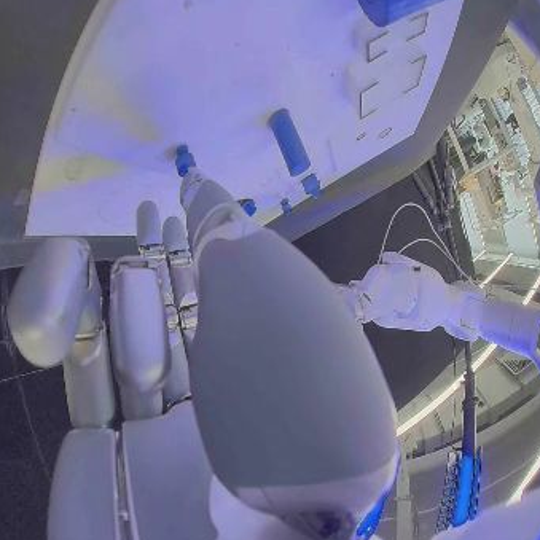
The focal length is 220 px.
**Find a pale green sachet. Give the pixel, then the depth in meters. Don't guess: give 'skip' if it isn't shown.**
skip

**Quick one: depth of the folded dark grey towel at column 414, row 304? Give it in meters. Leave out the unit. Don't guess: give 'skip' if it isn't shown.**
skip

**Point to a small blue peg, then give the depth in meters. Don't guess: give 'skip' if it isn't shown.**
column 183, row 161, 0.123 m

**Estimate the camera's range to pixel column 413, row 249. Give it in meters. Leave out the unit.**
0.695

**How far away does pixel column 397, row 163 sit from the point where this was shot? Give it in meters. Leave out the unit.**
0.460

